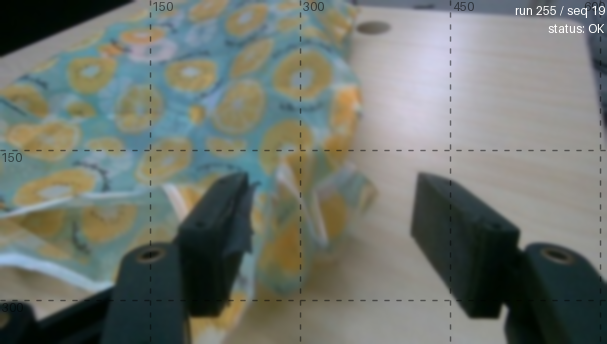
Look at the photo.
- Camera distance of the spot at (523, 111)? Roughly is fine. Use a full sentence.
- The photo places the spot at (523, 111) at a depth of 26 centimeters.
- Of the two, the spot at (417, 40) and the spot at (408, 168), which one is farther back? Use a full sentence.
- Seen from the camera, of the spot at (417, 40) and the spot at (408, 168) the further one is the spot at (417, 40).
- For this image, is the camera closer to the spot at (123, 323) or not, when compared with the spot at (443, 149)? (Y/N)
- Y.
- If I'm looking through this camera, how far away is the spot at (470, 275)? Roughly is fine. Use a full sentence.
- Along the camera's viewing axis, the spot at (470, 275) is 7 centimeters out.
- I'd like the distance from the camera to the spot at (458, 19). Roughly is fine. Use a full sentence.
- The estimated depth of the spot at (458, 19) from the camera is 41 centimeters.
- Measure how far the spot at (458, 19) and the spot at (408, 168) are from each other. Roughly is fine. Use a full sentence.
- The spot at (408, 168) lies at a distance from the spot at (458, 19) of about 29 centimeters.
